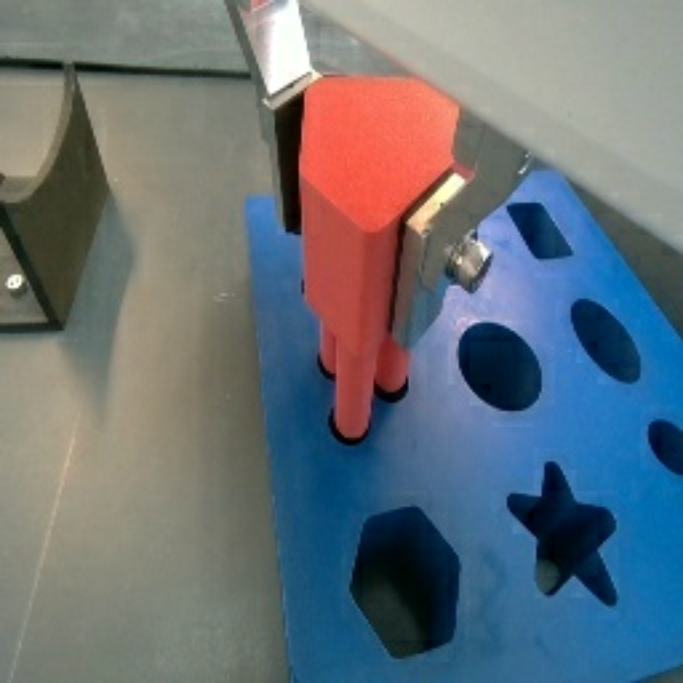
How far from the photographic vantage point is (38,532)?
0.668 ft

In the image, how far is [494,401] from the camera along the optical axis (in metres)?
0.25

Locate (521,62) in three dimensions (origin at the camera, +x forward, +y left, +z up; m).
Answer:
(0.064, -0.029, 0.033)

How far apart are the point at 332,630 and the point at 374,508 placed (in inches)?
1.52

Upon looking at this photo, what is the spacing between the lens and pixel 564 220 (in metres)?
0.28

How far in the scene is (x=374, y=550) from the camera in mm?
190

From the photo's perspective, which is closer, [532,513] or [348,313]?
[348,313]

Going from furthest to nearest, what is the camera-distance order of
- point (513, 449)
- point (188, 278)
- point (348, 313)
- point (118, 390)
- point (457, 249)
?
point (188, 278) → point (118, 390) → point (513, 449) → point (348, 313) → point (457, 249)

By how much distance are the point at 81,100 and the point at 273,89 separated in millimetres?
235

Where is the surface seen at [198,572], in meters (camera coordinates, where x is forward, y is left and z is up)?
(0.200, 0.065, -0.084)

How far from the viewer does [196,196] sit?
13.46 inches

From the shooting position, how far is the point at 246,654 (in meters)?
0.18

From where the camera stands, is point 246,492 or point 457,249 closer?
point 457,249

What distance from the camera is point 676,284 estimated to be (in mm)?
295

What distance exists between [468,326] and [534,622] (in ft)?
0.36

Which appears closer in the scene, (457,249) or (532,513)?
(457,249)

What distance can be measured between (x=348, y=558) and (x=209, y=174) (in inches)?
11.22

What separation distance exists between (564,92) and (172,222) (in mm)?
310

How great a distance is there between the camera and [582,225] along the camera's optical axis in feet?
0.90

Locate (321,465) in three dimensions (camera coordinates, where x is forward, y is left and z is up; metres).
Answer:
(0.177, 0.005, -0.040)

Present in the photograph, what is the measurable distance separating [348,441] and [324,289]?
0.06m

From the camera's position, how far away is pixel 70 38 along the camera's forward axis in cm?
42.7

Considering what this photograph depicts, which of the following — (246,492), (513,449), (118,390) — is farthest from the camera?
(118,390)
